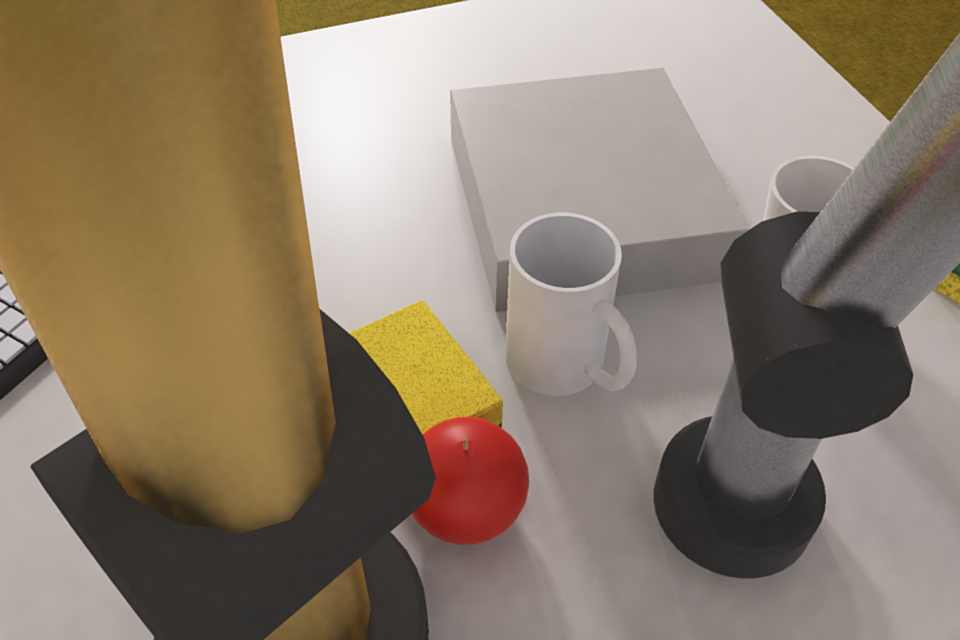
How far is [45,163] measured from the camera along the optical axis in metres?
0.19

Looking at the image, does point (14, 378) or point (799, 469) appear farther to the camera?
point (14, 378)

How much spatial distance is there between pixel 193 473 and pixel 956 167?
28.7 cm

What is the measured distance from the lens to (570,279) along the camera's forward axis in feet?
2.08

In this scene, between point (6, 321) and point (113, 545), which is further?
point (6, 321)

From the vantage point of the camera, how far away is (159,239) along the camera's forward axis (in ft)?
0.70

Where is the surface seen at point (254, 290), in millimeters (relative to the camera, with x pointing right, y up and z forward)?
(-60, 8, 247)

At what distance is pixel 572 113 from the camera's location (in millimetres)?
746

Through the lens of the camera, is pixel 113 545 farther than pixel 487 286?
No

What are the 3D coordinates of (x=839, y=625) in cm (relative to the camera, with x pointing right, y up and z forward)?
(20.4, -17.4, 52.7)

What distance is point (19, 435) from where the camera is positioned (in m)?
0.61

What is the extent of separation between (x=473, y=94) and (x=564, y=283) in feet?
0.69

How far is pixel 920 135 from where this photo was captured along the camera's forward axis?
0.34m

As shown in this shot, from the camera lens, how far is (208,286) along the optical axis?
23.3 centimetres

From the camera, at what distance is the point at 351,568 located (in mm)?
427

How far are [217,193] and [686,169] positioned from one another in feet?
1.77

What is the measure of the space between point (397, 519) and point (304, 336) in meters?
0.13
